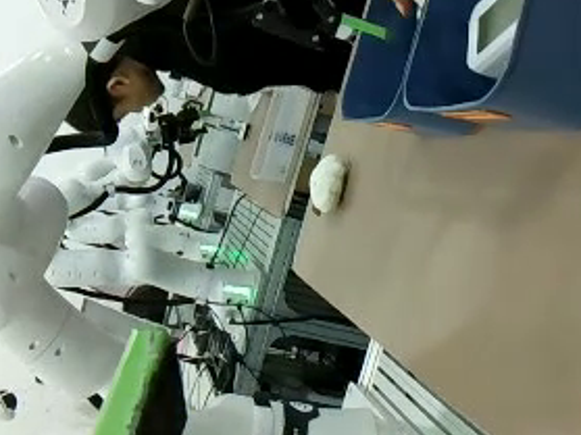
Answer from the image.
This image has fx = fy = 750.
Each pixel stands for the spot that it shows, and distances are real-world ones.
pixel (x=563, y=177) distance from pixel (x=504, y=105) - 0.089 m
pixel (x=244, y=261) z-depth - 2.566 m
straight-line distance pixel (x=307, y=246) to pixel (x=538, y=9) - 0.774 m
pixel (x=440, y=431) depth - 0.953 m
